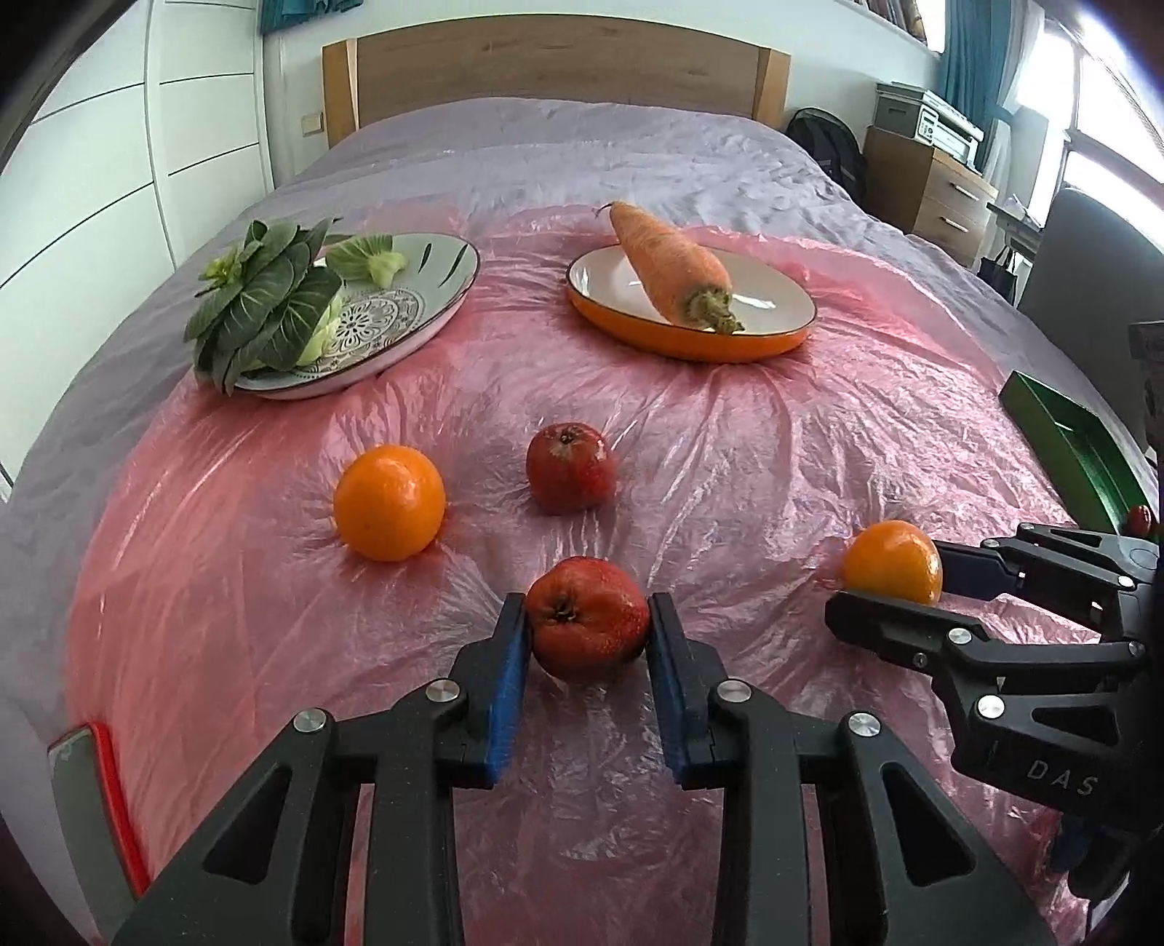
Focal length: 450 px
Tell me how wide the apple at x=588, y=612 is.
1.2 inches.

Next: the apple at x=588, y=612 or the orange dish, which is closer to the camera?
The apple.

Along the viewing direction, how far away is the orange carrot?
8.8 inches.

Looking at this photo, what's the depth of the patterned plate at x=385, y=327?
10.3 inches.

